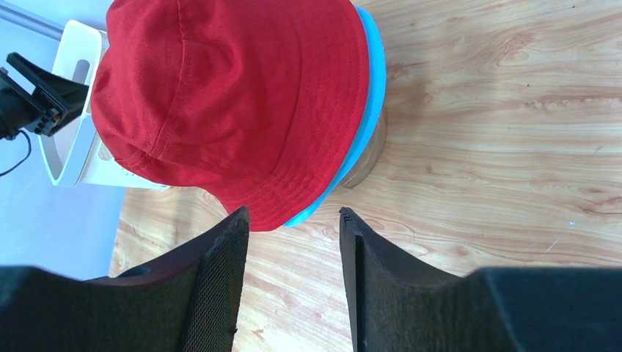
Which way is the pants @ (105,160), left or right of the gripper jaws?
no pants visible
